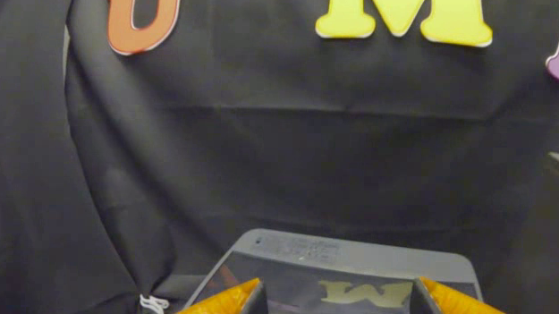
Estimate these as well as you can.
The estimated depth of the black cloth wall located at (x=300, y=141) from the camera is 66 cm.
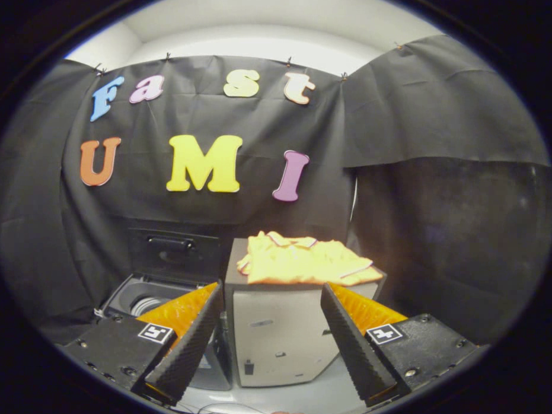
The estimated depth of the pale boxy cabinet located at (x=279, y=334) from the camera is 38 cm.
